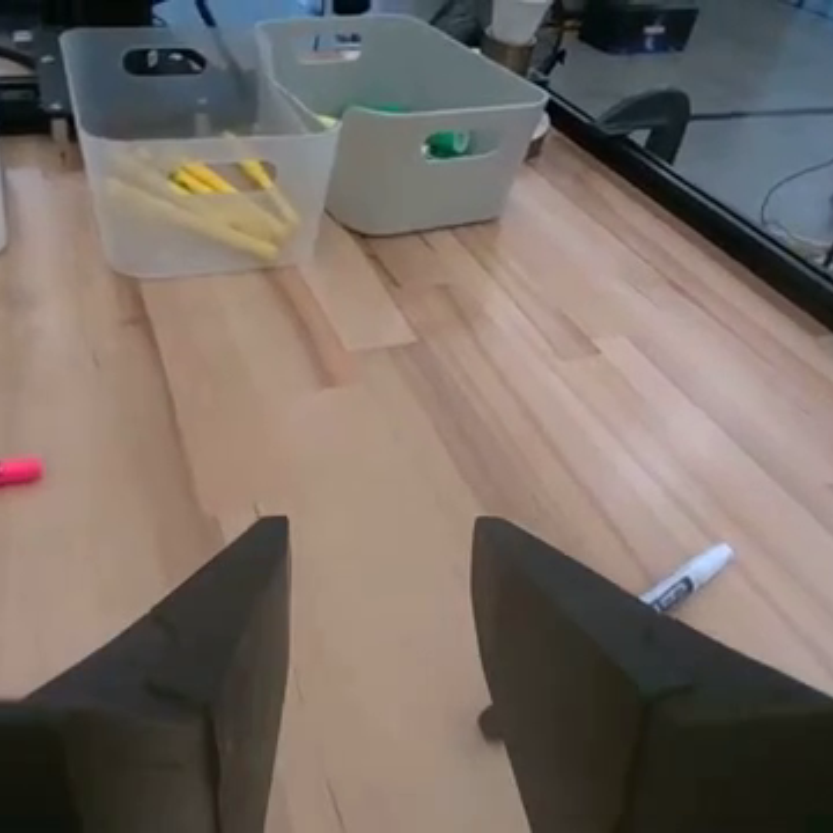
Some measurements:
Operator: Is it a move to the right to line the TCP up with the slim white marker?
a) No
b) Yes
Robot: b
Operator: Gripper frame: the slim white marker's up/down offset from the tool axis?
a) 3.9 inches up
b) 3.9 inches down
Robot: b
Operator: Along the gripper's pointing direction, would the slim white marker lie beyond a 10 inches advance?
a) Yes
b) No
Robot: b
